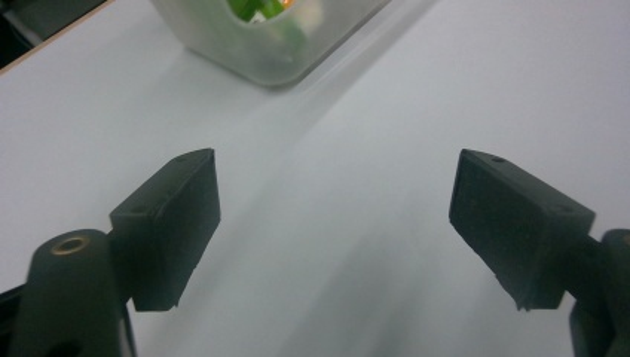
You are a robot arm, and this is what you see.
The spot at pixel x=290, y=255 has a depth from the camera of 14.9 centimetres.
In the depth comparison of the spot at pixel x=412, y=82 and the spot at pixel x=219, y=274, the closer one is the spot at pixel x=219, y=274.
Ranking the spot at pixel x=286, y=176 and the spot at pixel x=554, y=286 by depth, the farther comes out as the spot at pixel x=286, y=176.
